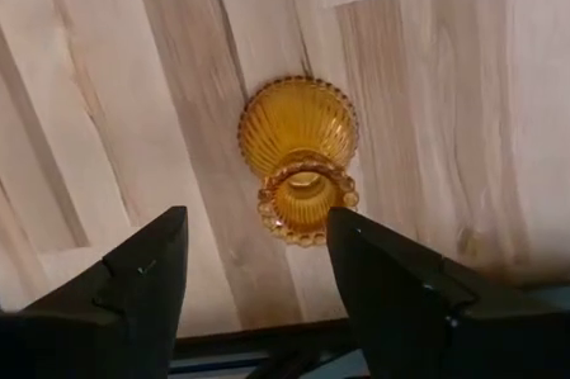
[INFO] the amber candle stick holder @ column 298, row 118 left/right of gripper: Right
